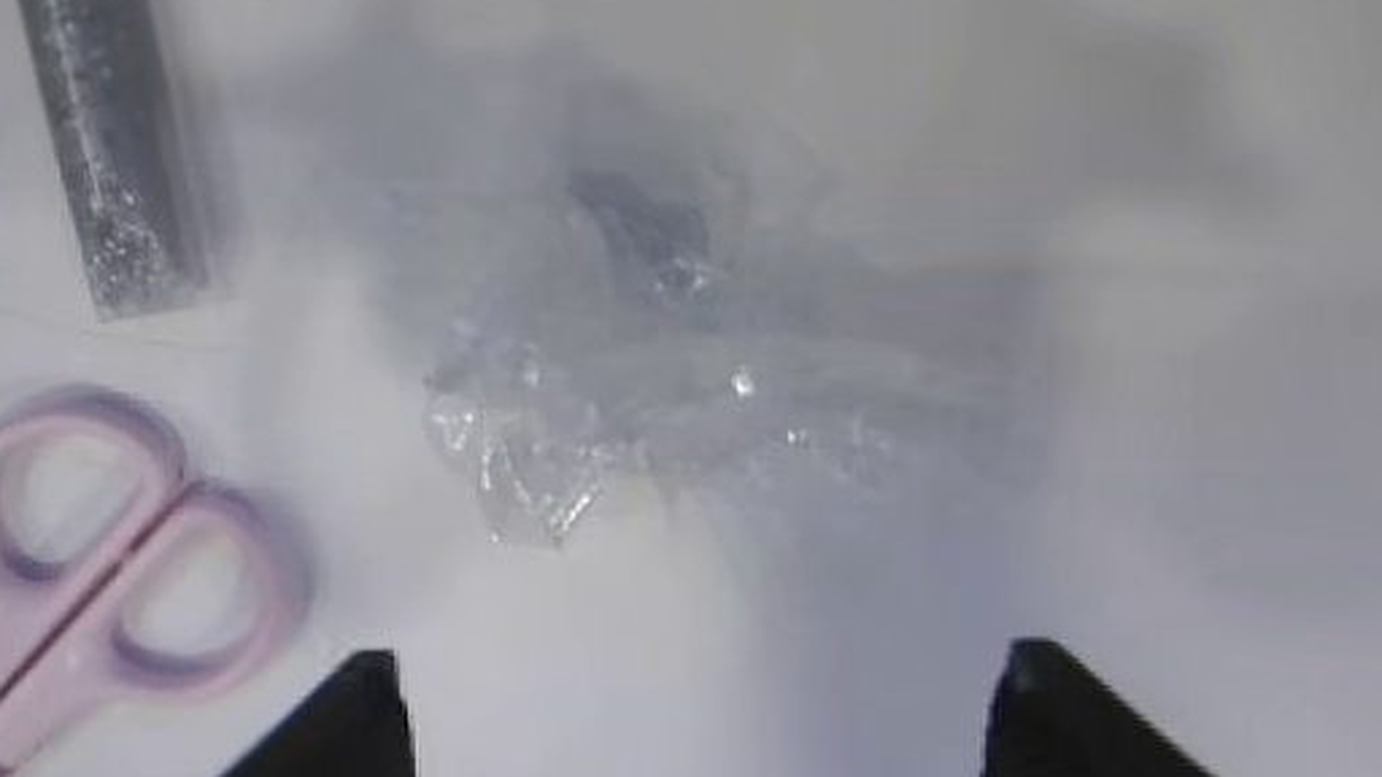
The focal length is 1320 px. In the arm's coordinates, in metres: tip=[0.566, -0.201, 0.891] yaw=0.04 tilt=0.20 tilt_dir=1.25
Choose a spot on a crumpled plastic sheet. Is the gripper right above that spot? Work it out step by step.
Crumpled plastic sheet: pixel (662, 389)
Going straight down, the gripper lands at: (639, 420)
Error right in the image: about 0.004 m
Error up in the image: about 0.005 m
Image right, in the arm's axes = (cos(yaw), sin(yaw)) = (cos(0.04), sin(0.04)) = (0.999, 0.040)
Image up, in the arm's axes = (-sin(yaw), cos(yaw)) = (-0.040, 0.999)
Move = error right * image right + error up * image up = 0.004 * (0.999, 0.040) + 0.005 * (-0.040, 0.999) = (0.004, 0.005) m
Goal = tip + move = (0.566, -0.201) + (0.004, 0.005) = (0.570, -0.196) m
Distance to move = sqrt(0.004^2 + 0.005^2) = 0.006 m
Lined up (within 0.02 m)? 0.006 < 0.02, so yes
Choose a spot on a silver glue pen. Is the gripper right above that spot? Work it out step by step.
Silver glue pen: pixel (90, 66)
Going straight down, the gripper lands at: (639, 420)
Error right in the image: about -0.078 m
Error up in the image: about 0.055 m
Image right, in the arm's axes = (cos(yaw), sin(yaw)) = (cos(0.04), sin(0.04)) = (0.999, 0.040)
Image up, in the arm's axes = (-sin(yaw), cos(yaw)) = (-0.040, 0.999)
Move = error right * image right + error up * image up = -0.078 * (0.999, 0.040) + 0.055 * (-0.040, 0.999) = (-0.080, 0.052) m
Goal = tip + move = (0.566, -0.201) + (-0.080, 0.052) = (0.486, -0.149) m
Distance to move = sqrt((-0.080)^2 + 0.052^2) = 0.095 m
Lined up (within 0.02 m)? 0.095 >= 0.02, so no
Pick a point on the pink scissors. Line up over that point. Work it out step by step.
Pink scissors: pixel (68, 608)
Going straight down, the gripper lands at: (639, 420)
Error right in the image: about -0.089 m
Error up in the image: about -0.026 m
Image right, in the arm's axes = (cos(yaw), sin(yaw)) = (cos(0.04), sin(0.04)) = (0.999, 0.040)
Image up, in the arm's axes = (-sin(yaw), cos(yaw)) = (-0.040, 0.999)
Move = error right * image right + error up * image up = -0.089 * (0.999, 0.040) + (-0.026) * (-0.040, 0.999) = (-0.088, -0.030) m
Goal = tip + move = (0.566, -0.201) + (-0.088, -0.030) = (0.478, -0.231) m
Distance to move = sqrt((-0.088)^2 + (-0.030)^2) = 0.093 m
Already lined up (within 0.02 m)? 0.093 >= 0.02, so no
